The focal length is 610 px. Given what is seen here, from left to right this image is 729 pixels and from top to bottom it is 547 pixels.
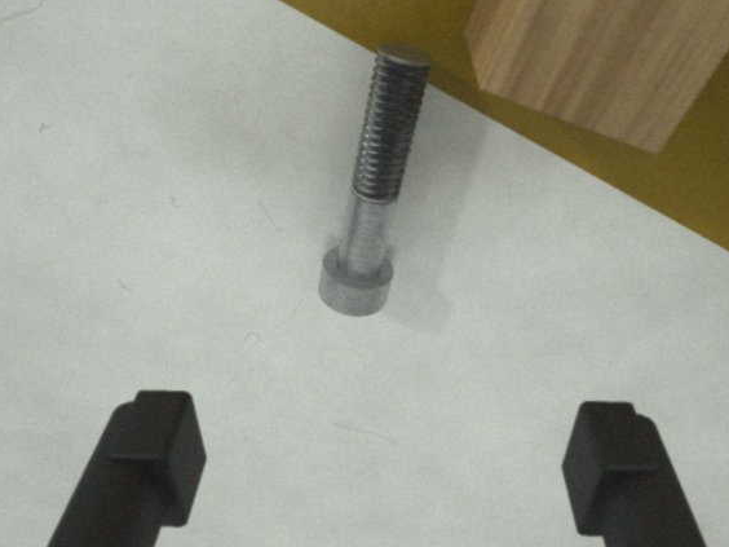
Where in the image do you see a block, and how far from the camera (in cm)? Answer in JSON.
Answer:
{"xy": [615, 13], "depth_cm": 12.4}

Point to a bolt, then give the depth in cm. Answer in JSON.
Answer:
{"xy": [376, 184], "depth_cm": 18.4}

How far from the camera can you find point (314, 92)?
0.188 m

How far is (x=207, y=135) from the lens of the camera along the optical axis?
0.199 m

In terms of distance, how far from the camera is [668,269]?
0.221 meters

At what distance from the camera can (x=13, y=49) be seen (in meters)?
0.185

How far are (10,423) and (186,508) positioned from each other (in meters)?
0.219

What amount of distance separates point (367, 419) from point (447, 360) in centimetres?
5.1

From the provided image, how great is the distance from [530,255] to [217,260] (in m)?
0.115

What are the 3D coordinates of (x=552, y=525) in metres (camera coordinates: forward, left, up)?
(0.327, -0.101, -0.135)

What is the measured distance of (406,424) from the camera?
0.282 metres

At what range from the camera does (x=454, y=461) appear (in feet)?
0.972

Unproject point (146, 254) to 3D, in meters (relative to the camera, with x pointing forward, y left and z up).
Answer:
(0.229, 0.079, 0.007)

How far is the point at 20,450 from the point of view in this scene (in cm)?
30.5

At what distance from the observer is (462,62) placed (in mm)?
179
